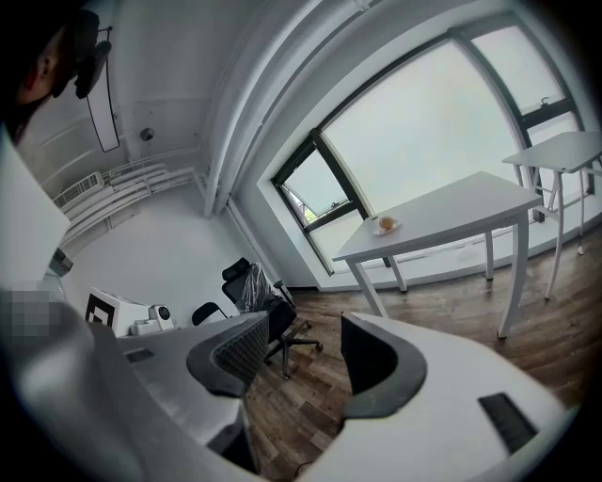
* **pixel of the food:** (385, 223)
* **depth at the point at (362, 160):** 120 cm
